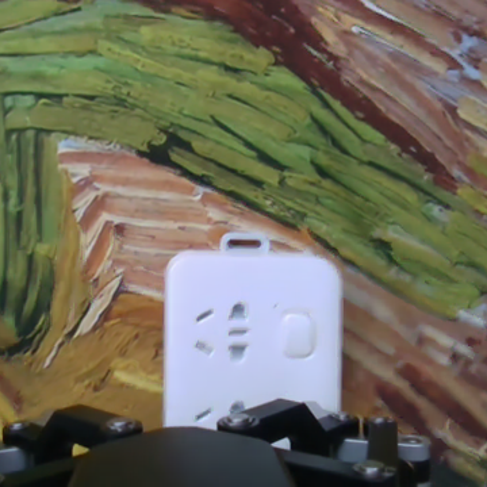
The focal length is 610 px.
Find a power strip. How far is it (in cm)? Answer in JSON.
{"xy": [254, 298], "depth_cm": 26.0}
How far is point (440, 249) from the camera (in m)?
0.291
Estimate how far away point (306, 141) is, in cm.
28.4
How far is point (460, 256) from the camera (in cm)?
29.1
